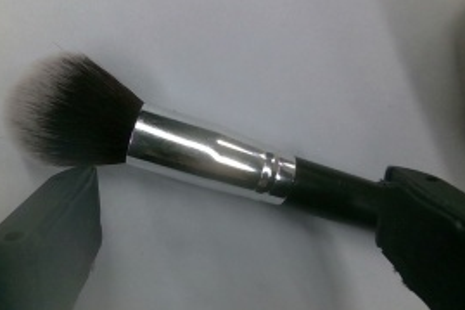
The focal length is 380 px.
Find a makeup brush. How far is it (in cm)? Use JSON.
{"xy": [85, 123], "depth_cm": 10.5}
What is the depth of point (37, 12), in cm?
12.8
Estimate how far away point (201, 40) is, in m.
0.132
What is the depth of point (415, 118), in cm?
13.7
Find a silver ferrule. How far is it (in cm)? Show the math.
Position in the image: (182, 149)
Edges: (134, 133), (290, 183)
Apparent size = √((290 - 134)² + (183 - 133)²) = 164 px
Physical size ≈ 5.0 cm
Depth = focal length × physical size / apparent size = 380 × 5.0 / 164 = 11.6 cm
